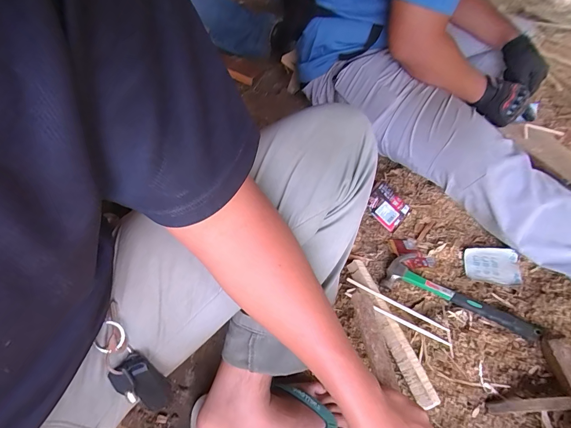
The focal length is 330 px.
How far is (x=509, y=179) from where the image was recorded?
2.005 ft

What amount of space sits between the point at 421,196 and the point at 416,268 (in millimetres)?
200

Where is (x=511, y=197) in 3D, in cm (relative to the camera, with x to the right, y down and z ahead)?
(41.4, -3.1, 62.1)

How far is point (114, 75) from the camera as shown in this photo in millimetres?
162

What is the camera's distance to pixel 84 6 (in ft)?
0.445

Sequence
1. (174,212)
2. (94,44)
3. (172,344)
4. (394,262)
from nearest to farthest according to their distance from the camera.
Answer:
(94,44) → (174,212) → (172,344) → (394,262)

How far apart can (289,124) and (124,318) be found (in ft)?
0.917

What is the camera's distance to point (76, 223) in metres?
0.188

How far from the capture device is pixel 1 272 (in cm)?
15.2

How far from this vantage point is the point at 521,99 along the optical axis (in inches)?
29.94

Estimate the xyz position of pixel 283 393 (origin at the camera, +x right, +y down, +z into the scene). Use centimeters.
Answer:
(-0.4, 28.1, 51.5)

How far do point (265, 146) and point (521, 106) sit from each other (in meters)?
0.709

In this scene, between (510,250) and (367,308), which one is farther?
(510,250)

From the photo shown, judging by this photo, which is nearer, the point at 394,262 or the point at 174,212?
the point at 174,212

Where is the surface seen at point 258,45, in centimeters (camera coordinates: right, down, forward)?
(-11.0, -66.8, 130.3)

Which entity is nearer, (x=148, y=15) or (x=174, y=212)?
(x=148, y=15)

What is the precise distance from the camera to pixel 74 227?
18.7 centimetres

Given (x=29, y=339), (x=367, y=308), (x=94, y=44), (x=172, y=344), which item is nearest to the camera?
(x=94, y=44)

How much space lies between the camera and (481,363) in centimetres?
54.8

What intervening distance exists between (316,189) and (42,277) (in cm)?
25.9

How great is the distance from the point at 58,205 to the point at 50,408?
226mm

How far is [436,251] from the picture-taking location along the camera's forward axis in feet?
2.251

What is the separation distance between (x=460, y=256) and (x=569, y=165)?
1.329ft
